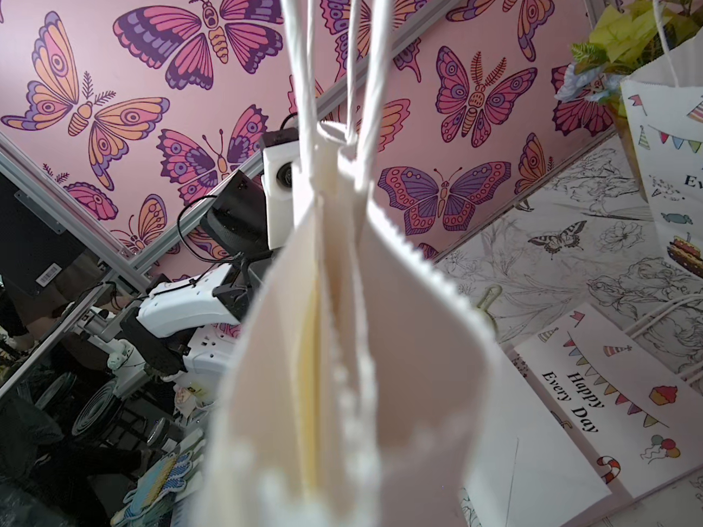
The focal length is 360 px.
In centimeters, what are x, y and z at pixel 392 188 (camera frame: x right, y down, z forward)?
(8.5, -15.3, 80.2)

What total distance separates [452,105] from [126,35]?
0.613 m

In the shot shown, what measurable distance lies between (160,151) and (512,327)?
2.270ft

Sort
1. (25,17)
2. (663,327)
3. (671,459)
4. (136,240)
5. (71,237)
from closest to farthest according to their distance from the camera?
1. (671,459)
2. (663,327)
3. (25,17)
4. (136,240)
5. (71,237)

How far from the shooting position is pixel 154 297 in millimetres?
538

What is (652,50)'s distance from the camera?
481 millimetres

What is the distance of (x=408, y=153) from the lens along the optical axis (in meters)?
0.775

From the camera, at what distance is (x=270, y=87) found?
0.664 meters

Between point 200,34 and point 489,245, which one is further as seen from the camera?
point 489,245

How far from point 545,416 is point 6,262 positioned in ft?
3.266

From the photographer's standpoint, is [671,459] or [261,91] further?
[261,91]

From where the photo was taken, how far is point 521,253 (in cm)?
69.8

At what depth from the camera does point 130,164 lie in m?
0.665

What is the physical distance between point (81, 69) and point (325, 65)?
42.9 centimetres

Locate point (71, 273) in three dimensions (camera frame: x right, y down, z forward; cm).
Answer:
(-64.9, 2.2, 79.4)

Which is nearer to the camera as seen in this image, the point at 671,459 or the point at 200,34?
the point at 671,459

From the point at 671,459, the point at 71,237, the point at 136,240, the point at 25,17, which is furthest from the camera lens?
the point at 71,237

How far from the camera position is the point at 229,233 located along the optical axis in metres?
0.419

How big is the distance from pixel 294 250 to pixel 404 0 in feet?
2.404

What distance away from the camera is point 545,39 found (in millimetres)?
734

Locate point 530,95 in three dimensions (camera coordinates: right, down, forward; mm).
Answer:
(365, -324, 778)

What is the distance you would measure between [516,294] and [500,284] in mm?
37

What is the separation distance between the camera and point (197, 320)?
20.56 inches
